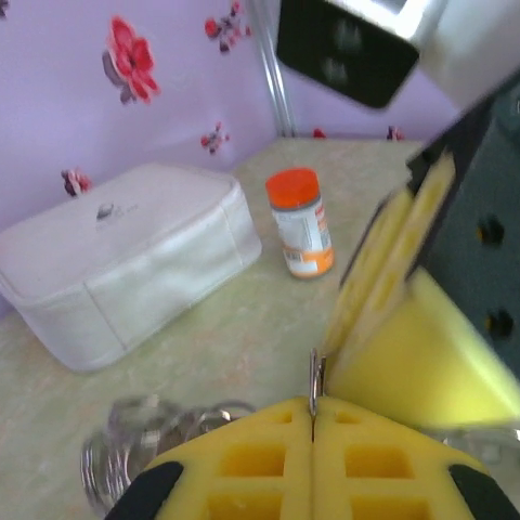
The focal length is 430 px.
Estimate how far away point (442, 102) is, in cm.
71.2
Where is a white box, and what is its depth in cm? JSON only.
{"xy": [114, 259], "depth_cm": 39.8}
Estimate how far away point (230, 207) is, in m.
0.463
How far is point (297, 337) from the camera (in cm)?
39.2
